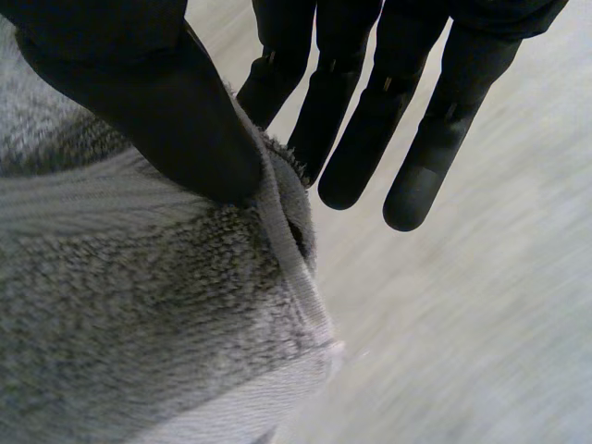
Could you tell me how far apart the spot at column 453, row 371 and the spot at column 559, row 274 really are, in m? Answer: 0.209 m.
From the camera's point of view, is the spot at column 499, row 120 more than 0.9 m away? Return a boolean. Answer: False
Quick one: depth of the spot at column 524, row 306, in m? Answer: 0.531 m.
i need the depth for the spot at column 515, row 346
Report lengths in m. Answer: 0.534 m.
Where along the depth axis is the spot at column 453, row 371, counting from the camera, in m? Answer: 0.547 m.
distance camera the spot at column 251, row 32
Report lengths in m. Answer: 0.561 m.
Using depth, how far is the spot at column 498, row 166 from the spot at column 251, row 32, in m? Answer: 0.422 m.
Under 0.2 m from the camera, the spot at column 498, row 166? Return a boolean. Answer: False
